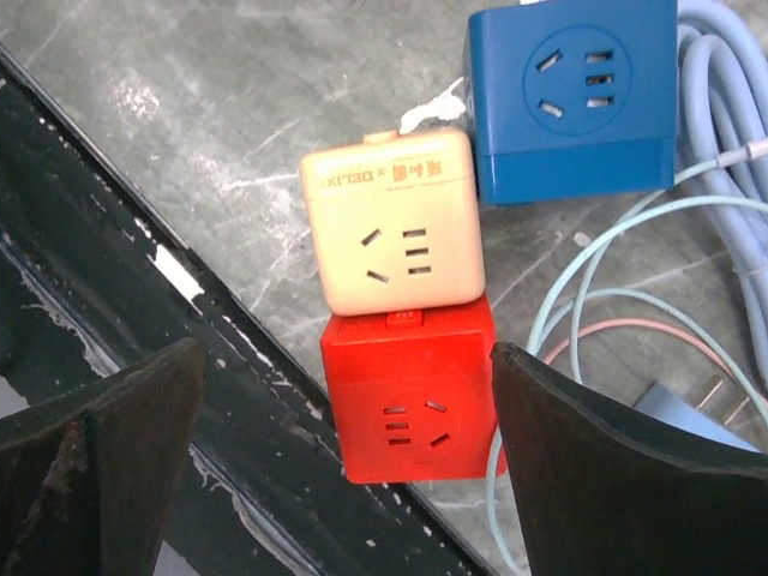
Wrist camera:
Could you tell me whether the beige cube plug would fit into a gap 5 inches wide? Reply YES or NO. YES.
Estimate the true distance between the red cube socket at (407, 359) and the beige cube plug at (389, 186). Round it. 2 inches.
